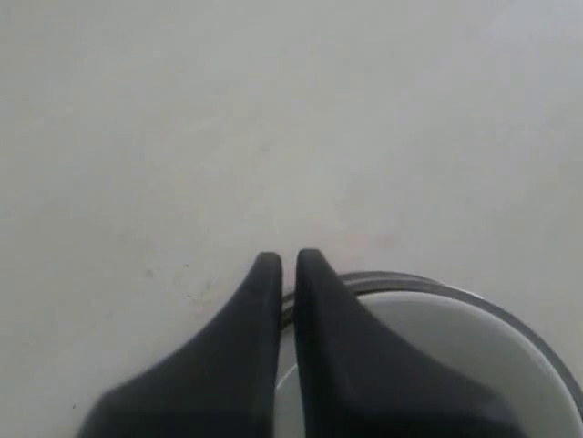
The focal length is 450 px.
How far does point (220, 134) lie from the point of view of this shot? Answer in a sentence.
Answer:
In this image, the depth of point (220, 134) is roughly 22.8 cm.
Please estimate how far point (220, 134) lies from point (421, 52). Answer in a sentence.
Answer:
Point (220, 134) and point (421, 52) sit about 11.7 cm from each other.
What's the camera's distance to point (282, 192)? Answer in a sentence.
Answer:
The distance between the lens and point (282, 192) is 22.6 cm.
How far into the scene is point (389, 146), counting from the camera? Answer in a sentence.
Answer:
Measured from the camera, point (389, 146) is 23.5 cm away.
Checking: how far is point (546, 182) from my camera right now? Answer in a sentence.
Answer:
The distance from the camera to point (546, 182) comes out to 23.9 cm.
